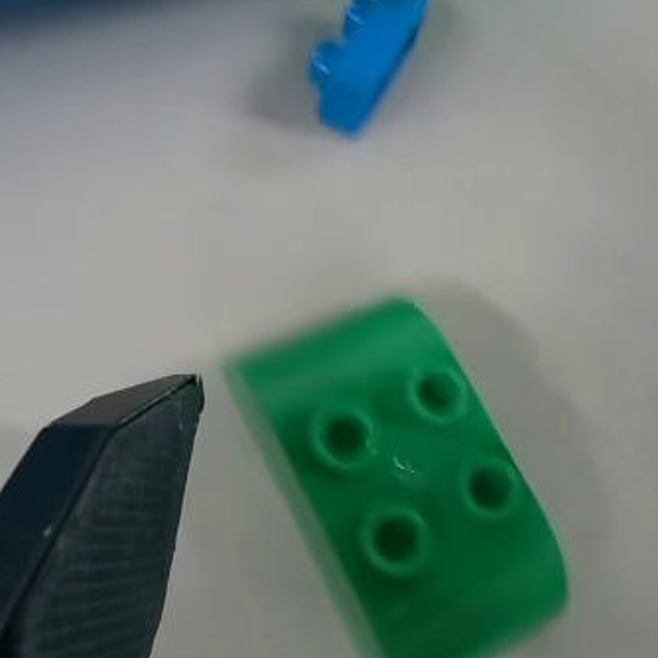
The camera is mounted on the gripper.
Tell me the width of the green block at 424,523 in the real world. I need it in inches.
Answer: 1.4 in
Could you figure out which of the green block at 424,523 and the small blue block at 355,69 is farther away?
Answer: the small blue block
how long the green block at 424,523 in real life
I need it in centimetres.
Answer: 6.2 cm
